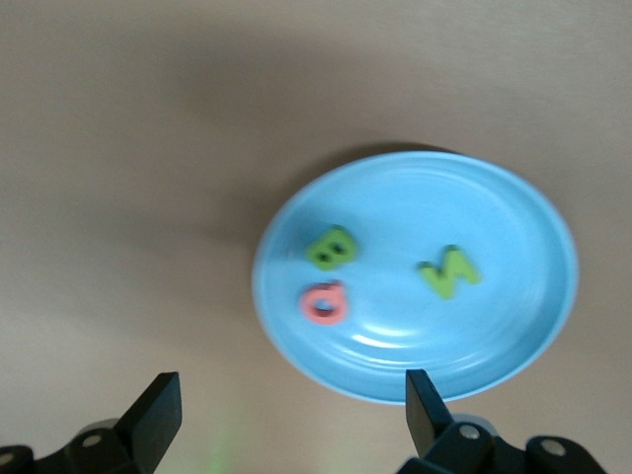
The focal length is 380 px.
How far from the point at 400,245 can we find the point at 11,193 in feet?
0.89

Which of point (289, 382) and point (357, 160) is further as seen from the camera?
point (289, 382)

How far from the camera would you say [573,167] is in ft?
0.72

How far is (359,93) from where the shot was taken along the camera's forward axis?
0.696 ft

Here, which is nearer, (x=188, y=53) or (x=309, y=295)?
(x=188, y=53)

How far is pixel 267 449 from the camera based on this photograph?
1.247 feet

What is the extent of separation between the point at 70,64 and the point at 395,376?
30.2cm

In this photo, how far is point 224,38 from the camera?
0.674ft

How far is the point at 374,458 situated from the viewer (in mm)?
370

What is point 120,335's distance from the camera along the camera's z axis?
32.3 centimetres

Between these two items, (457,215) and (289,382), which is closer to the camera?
(457,215)

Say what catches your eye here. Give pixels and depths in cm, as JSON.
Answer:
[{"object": "plate", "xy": [513, 257], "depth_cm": 24.2}]

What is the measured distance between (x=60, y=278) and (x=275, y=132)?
214 mm

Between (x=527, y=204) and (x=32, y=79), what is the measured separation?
0.30m

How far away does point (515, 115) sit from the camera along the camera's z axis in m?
0.21

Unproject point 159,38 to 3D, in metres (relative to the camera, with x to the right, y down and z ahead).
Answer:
(-0.087, -0.110, 0.209)

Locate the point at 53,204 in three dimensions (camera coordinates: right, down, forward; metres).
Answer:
(-0.187, -0.024, 0.267)

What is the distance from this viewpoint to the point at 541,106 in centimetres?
20.6
